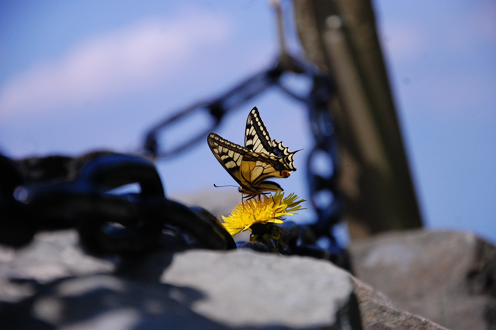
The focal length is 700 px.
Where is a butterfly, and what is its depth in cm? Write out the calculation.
Location: (253, 158)
Endpoints: (210, 133), (286, 177)
Apparent size = √((286 - 210)² + (177 - 133)²) = 88 px
Actual size ≈ 4.8 cm
Depth = focal length × actual size / apparent size = 700 × 4.8 / 88 = 38.2 cm
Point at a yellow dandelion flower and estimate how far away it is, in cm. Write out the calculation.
Location: (262, 211)
Endpoints: (224, 223), (303, 199)
Apparent size = √((303 - 224)² + (223 - 199)²) = 83 px
Actual size ≈ 4.1 cm
Depth = focal length × actual size / apparent size = 700 × 4.1 / 83 = 34.6 cm
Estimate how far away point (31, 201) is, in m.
0.27
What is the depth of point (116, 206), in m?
0.28
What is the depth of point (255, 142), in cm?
39.4
